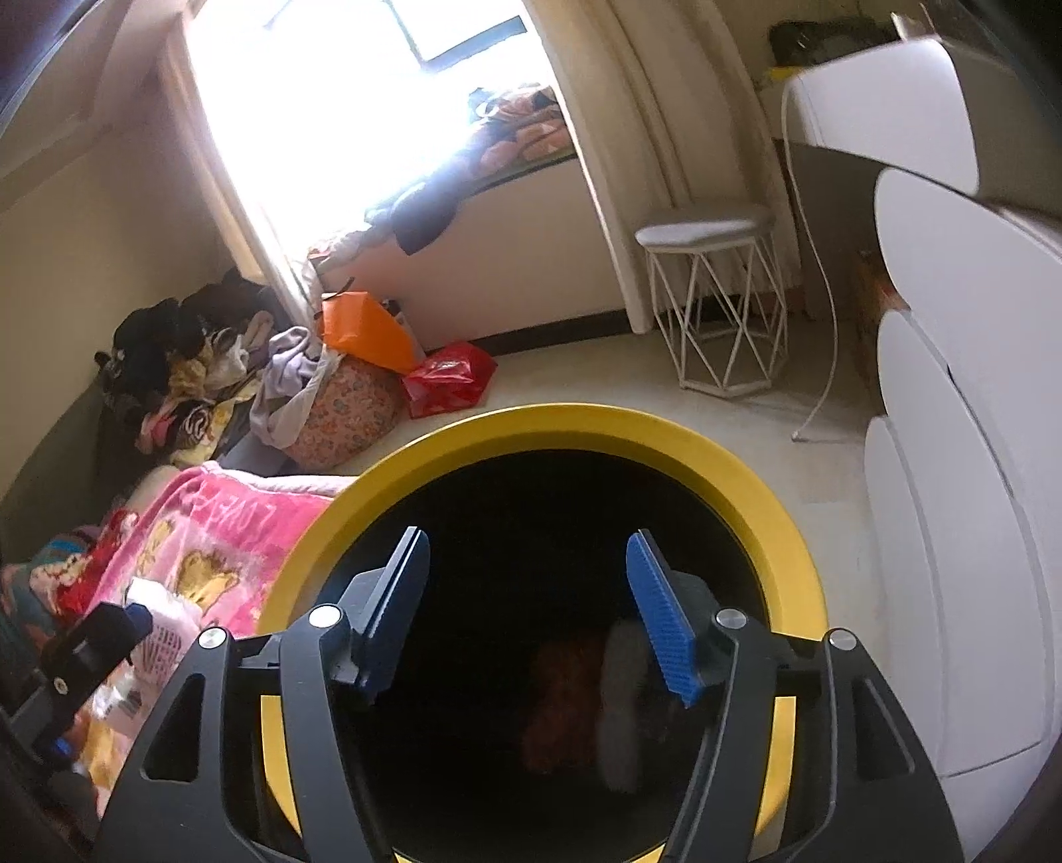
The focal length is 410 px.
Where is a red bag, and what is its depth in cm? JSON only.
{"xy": [451, 379], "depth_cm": 142.4}
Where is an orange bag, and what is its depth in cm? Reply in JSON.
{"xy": [359, 328], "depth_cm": 136.8}
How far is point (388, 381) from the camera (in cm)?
152.1
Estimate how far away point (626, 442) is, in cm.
21.2
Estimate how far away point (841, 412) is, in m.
0.740
